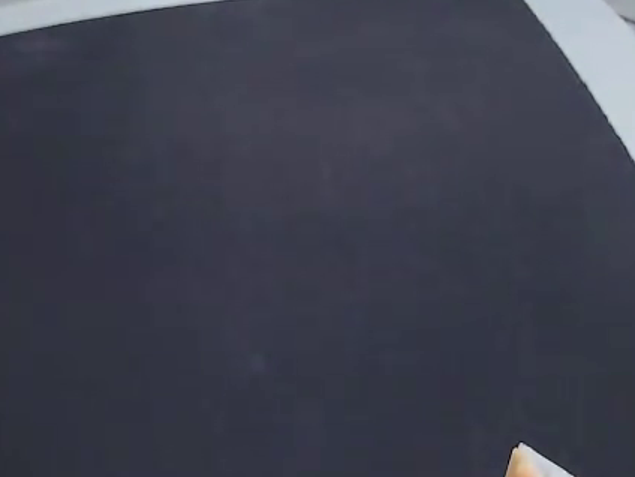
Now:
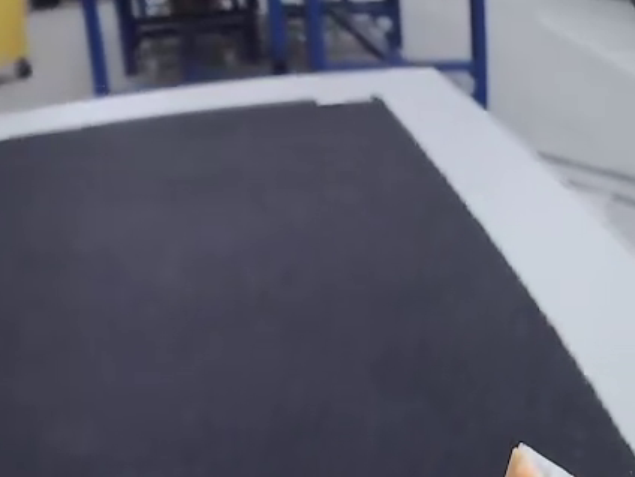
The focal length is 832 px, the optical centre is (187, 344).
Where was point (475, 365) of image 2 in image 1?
[617, 313]
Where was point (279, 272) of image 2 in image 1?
[430, 187]
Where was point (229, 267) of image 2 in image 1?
[381, 177]
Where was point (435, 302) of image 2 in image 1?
[580, 236]
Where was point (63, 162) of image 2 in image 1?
[199, 41]
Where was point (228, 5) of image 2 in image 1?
out of view
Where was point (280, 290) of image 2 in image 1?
[433, 208]
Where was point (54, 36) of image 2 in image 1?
out of view
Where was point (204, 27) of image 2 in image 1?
out of view
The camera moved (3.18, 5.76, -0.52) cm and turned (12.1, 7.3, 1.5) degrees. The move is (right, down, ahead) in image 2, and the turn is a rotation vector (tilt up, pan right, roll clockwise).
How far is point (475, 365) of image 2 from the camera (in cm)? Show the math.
Match in image 1: (617, 313)
Lens distortion: too large to triangulate
Estimated depth: about 46.2 cm
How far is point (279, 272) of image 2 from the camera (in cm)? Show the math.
Match in image 1: (430, 187)
Lens distortion: too large to triangulate
Estimated depth: about 58.9 cm
